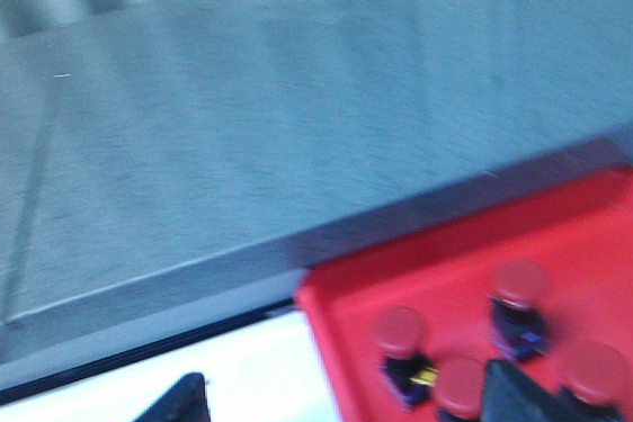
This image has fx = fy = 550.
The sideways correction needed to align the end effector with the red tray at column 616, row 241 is 232 millimeters right.
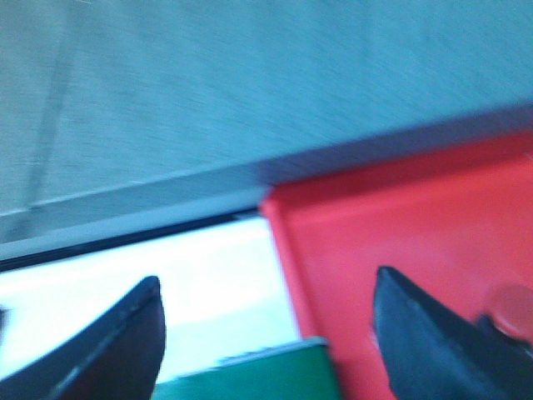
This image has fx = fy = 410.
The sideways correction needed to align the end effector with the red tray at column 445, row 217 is 180 millimeters right.
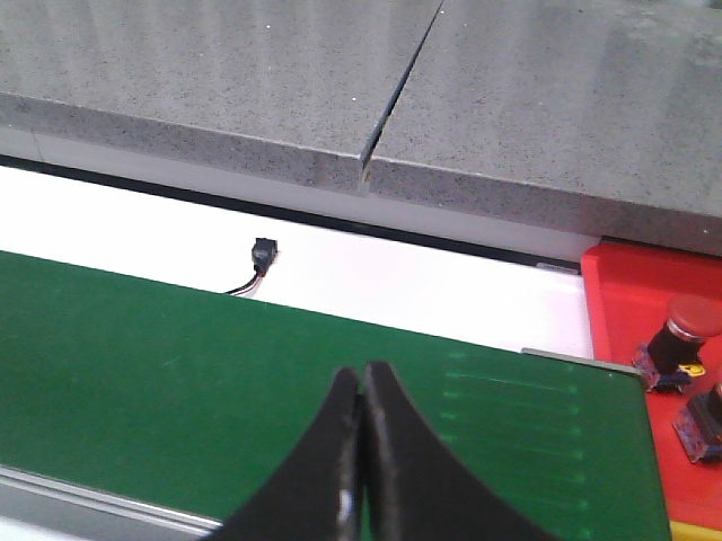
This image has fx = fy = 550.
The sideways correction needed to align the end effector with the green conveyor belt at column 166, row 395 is 117 millimeters left.
